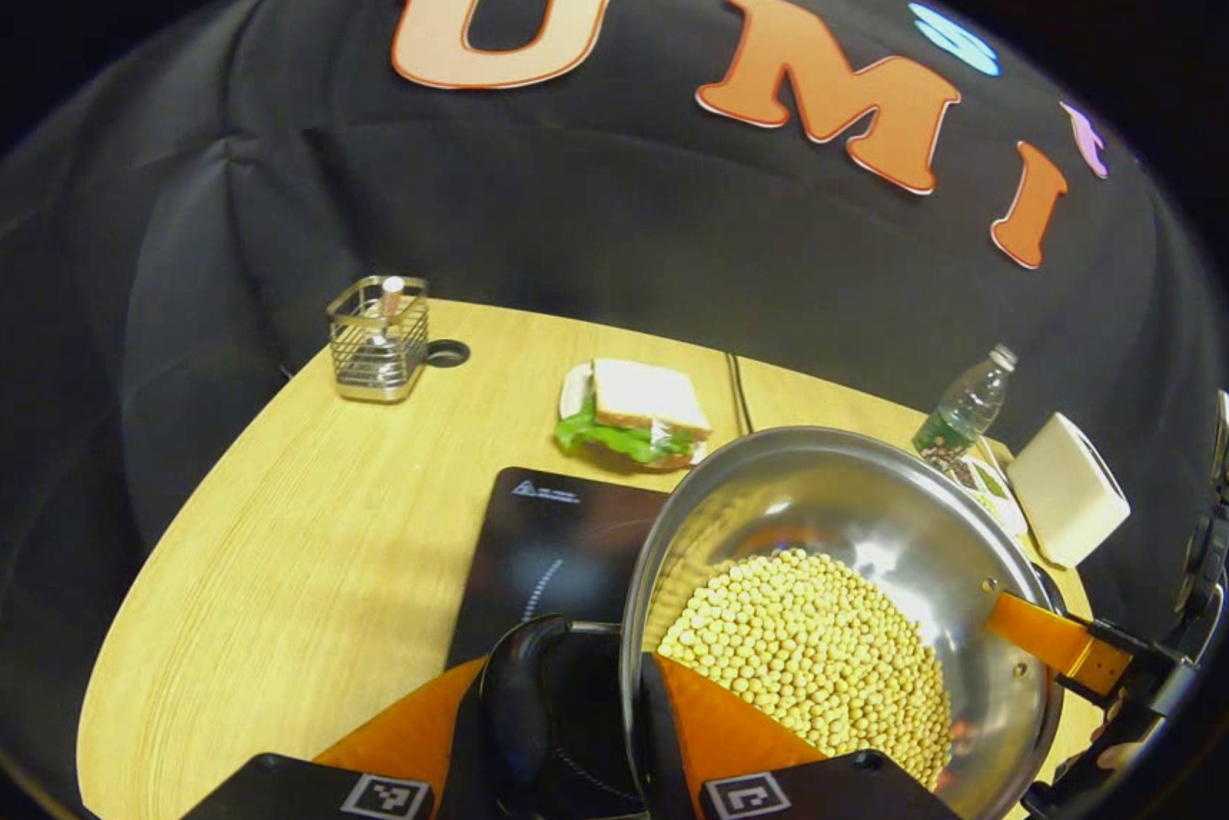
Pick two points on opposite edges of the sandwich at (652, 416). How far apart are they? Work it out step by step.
Physical size ≈ 15.5 cm
Edges: (559, 398), (711, 428)
Apparent size = √((711 - 559)² + (428 - 398)²) = 155 px
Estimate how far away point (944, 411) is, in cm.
37.4
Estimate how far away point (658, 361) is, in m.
0.584
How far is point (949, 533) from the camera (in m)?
0.209
